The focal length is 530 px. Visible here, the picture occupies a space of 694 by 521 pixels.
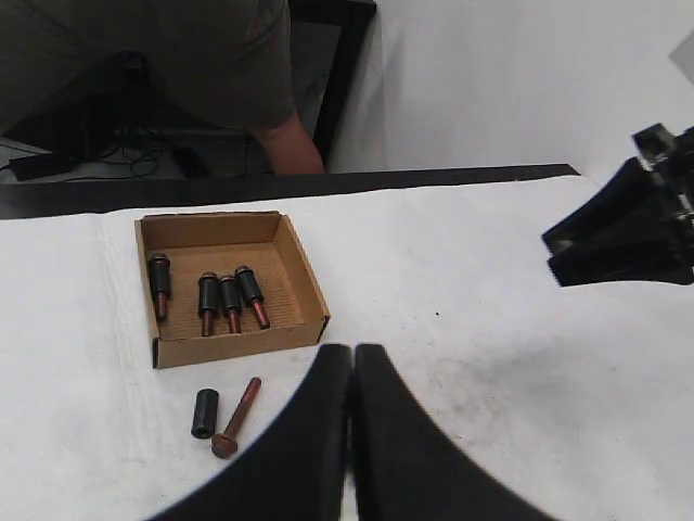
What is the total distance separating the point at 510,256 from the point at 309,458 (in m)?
0.667

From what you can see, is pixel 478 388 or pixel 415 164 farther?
pixel 415 164

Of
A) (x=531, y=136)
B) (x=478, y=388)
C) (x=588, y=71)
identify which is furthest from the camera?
(x=531, y=136)

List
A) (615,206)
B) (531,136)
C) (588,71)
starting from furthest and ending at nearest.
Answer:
(531,136)
(588,71)
(615,206)

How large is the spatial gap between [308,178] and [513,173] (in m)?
0.374

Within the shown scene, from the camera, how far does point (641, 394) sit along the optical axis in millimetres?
569

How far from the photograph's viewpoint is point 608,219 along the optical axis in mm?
322

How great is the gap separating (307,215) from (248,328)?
199mm

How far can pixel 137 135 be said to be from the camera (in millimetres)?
1935

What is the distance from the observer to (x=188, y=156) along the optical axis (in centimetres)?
195.7

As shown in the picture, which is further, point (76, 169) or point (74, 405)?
point (76, 169)

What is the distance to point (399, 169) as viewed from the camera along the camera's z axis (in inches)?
58.65

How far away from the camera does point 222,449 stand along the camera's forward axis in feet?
1.300

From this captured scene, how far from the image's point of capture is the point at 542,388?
21.29 inches

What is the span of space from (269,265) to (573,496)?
0.352 m

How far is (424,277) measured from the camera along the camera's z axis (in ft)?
2.053

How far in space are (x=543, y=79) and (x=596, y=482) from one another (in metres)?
0.757

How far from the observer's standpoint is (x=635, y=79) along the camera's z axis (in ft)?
2.811

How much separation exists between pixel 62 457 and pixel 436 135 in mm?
1109

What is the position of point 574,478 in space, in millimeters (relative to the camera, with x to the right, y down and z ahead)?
(196, 209, 469)

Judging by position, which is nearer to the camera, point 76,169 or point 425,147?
point 425,147

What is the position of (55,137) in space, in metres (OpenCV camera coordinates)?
(-0.901, -0.308, 1.666)

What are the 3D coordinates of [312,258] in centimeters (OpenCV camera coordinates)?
(-4.0, 2.4, 60.1)
